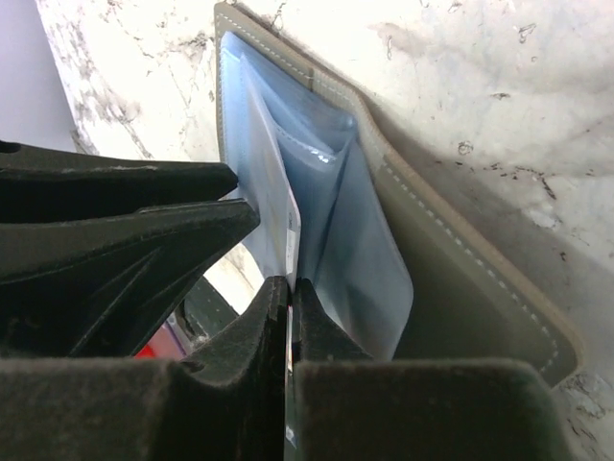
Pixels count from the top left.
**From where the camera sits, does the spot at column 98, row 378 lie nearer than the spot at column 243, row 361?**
yes

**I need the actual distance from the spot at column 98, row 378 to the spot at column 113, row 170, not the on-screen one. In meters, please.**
0.131 m

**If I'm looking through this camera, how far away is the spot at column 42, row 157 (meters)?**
0.140 m

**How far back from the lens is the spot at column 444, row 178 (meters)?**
0.106 m

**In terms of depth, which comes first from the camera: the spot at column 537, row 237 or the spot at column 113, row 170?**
the spot at column 537, row 237

